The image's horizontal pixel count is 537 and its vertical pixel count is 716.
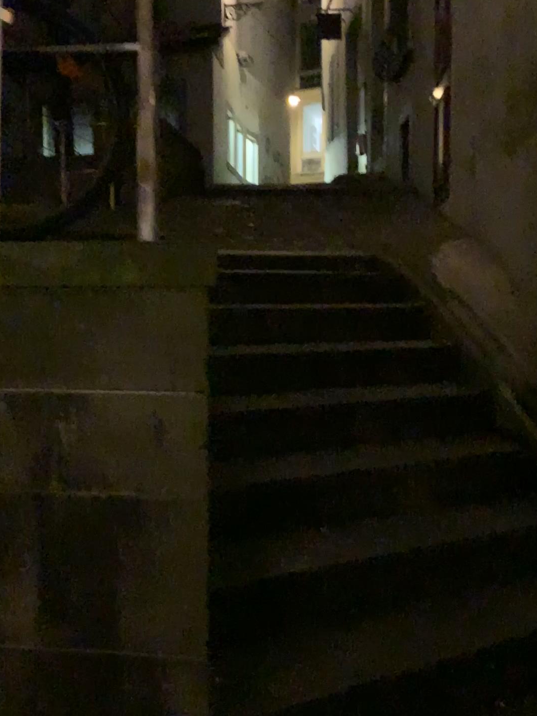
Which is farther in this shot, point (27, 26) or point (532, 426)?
point (532, 426)

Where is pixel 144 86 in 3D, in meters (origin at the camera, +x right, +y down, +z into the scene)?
(-0.29, -0.64, 1.85)

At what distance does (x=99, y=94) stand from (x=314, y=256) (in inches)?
111

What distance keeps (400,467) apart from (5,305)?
1.85 metres

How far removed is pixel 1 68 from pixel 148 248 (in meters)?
0.57

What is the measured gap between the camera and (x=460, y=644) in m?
2.36

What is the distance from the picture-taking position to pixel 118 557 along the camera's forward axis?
5.95 ft

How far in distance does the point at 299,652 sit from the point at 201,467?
0.77m

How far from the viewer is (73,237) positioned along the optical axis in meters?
1.76

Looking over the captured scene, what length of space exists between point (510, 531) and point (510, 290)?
1511 mm

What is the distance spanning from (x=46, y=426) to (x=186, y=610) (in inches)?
20.3

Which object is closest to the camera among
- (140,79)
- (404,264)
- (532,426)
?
(140,79)

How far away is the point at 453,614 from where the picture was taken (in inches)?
100

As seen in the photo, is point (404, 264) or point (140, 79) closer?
point (140, 79)

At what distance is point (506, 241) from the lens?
4.09 meters

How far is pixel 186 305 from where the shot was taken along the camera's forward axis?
5.73 feet

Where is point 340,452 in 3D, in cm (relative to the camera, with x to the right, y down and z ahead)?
(28, 37, 315)

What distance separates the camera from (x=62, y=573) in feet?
6.00

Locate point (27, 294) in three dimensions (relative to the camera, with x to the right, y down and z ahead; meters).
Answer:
(-0.54, -0.14, 1.78)

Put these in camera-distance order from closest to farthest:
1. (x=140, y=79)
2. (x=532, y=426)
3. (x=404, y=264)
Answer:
(x=140, y=79) → (x=532, y=426) → (x=404, y=264)

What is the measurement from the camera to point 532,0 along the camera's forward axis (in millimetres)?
3627

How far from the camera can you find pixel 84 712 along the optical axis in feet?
6.08
